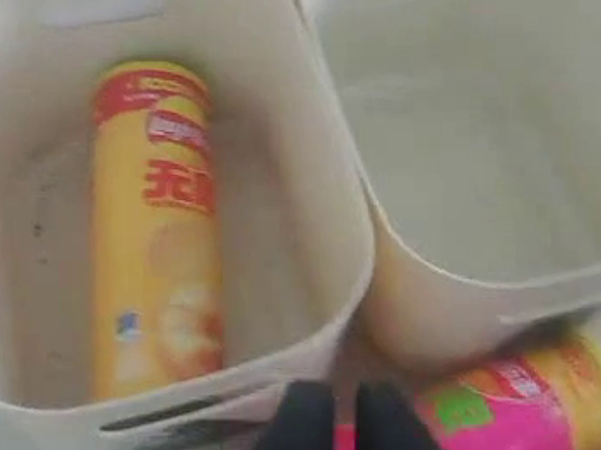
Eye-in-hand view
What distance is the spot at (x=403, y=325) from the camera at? about 41.1 cm
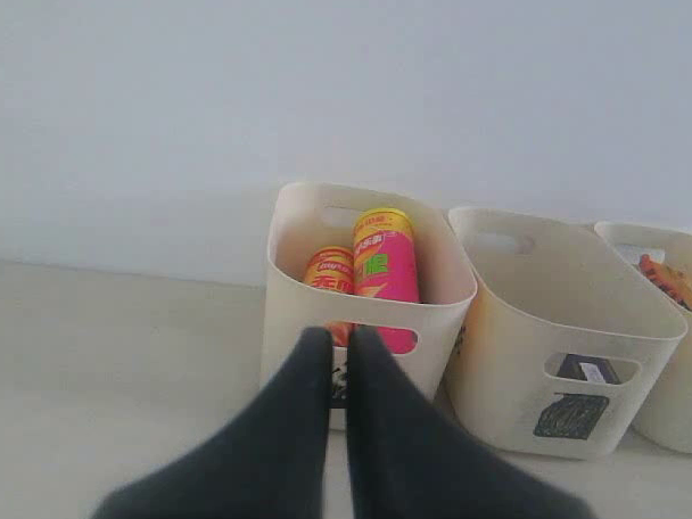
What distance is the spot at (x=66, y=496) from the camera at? about 40.0 cm
